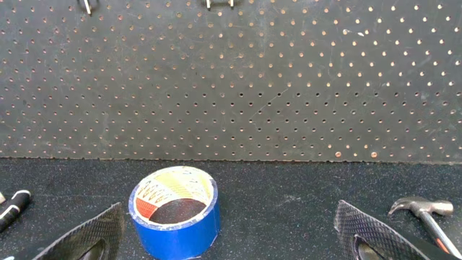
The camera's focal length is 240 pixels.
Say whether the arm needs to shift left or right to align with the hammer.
right
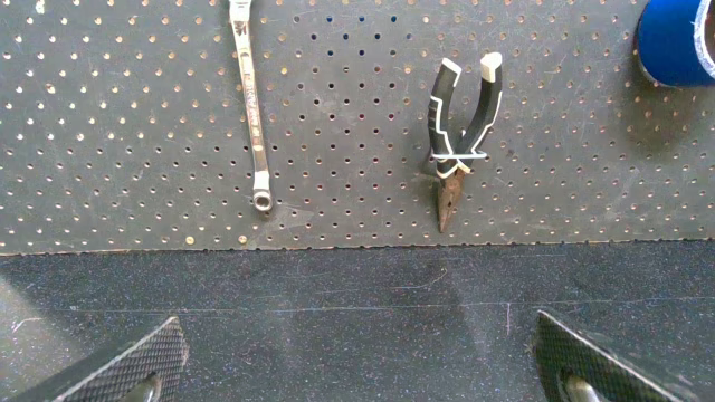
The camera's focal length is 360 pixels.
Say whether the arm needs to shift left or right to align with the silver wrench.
left
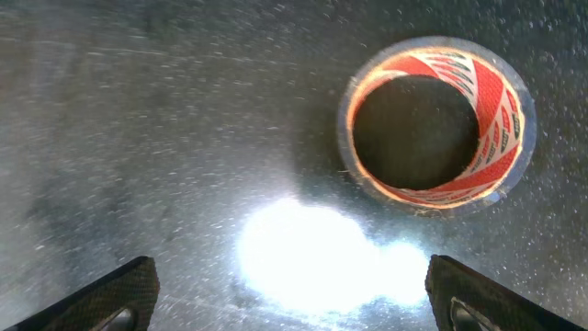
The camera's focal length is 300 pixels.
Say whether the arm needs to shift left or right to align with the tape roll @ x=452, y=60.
right
